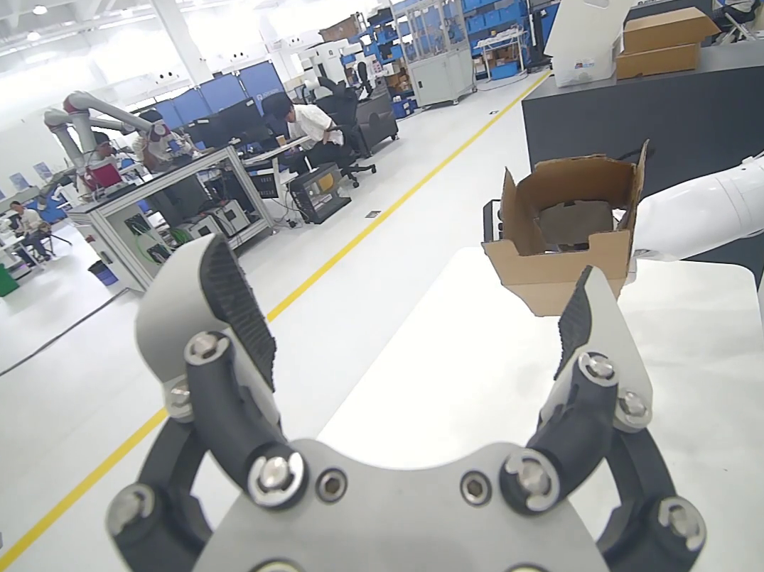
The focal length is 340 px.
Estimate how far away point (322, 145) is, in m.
3.42
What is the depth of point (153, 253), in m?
2.60
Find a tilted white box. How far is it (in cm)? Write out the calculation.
Position in the image: (593, 20)
Edges: (557, 12), (623, 33)
Apparent size = sqrt((623 - 557)^2 + (33 - 12)^2) = 69 px
True size: about 20.9 cm
Depth = focal length * true size / apparent size = 340 * 20.9 / 69 = 103.0 cm
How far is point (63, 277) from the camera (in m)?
4.54
